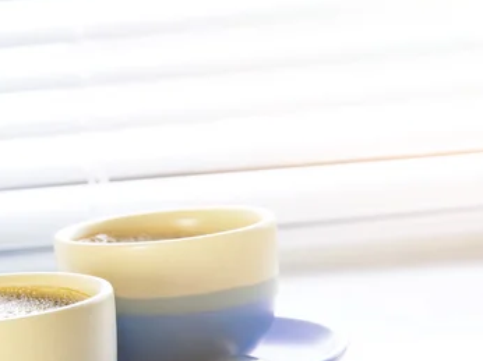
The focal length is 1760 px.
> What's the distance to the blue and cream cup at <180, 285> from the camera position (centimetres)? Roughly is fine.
71 cm.
